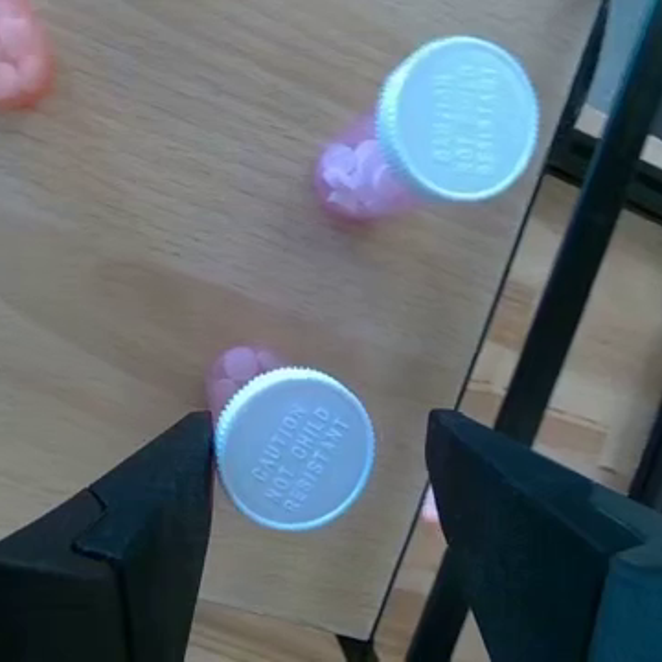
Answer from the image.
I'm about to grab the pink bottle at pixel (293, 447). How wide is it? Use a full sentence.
The pink bottle at pixel (293, 447) has a width of 26 mm.
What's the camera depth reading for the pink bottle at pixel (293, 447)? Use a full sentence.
The pink bottle at pixel (293, 447) has a depth from the camera of 96 mm.
